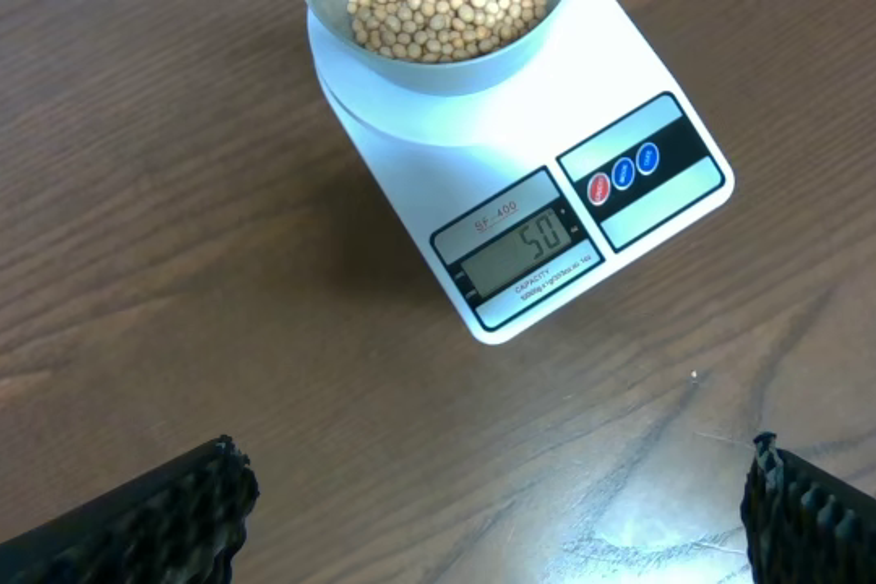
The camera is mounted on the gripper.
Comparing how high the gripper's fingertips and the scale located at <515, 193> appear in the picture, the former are lower.
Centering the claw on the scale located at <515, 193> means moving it 0.7 cm right and 0.3 cm up.
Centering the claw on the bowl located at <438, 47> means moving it 2.8 cm left and 6.7 cm up.
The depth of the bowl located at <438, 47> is 23.3 cm.
